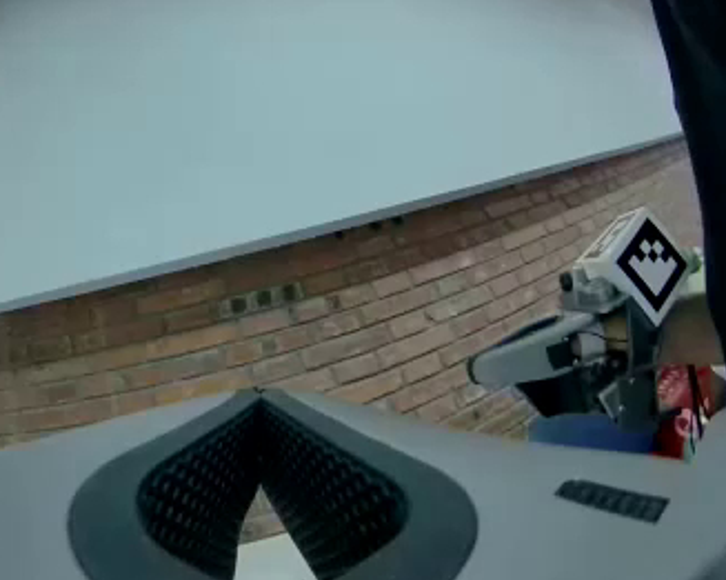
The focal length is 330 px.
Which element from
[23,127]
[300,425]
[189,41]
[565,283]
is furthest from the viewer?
[189,41]

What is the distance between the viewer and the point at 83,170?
0.585 m

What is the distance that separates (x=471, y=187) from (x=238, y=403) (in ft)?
3.350

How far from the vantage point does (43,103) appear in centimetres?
55.6

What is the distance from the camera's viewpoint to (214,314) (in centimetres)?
79.1

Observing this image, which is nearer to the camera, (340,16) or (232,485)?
(232,485)

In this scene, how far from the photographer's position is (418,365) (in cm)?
96.0

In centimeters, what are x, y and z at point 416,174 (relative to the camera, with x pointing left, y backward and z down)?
(-15.5, -91.5, -31.1)

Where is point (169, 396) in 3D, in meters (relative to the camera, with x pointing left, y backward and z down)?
(0.446, -0.713, 0.275)

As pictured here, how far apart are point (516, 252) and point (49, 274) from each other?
4.503ft

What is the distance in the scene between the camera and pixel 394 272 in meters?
0.996

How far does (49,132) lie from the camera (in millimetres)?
558

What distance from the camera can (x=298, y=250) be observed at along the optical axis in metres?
0.907

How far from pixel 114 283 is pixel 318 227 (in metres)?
0.503

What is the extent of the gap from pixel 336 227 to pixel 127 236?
19.98 inches

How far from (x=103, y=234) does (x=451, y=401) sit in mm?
999

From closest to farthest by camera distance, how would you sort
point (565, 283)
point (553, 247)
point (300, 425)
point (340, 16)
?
point (300, 425)
point (565, 283)
point (340, 16)
point (553, 247)

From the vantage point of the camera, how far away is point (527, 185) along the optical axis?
129.3cm

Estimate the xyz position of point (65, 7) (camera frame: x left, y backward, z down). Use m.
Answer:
(0.986, -0.615, -1.003)

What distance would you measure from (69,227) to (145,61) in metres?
0.568

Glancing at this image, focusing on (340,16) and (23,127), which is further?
(340,16)

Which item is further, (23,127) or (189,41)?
(189,41)

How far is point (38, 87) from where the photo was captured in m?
0.554
